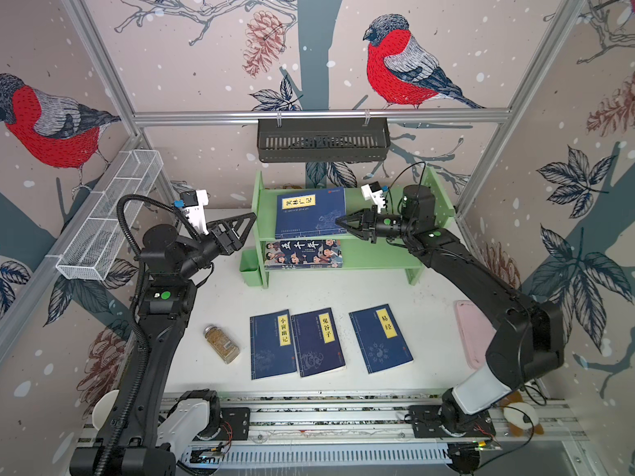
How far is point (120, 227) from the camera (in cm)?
46.8
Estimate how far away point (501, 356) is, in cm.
47.2
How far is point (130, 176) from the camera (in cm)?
89.7
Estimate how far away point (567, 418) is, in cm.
75.7
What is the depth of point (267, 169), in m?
1.121
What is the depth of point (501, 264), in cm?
101.5
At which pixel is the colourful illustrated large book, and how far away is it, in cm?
(290, 254), 90.4 cm
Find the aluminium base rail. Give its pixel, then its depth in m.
(331, 427), 0.748 m
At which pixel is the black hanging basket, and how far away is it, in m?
(276, 142), 0.948 m
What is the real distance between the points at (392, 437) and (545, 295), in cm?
56.9
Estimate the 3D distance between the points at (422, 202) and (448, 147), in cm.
58.0
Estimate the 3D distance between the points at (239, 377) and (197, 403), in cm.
21.2
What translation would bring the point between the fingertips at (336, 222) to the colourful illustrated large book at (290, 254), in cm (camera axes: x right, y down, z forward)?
-12.2, 8.9, 15.5
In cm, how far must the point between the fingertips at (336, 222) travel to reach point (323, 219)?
3.3
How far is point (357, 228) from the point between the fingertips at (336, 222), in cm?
6.5
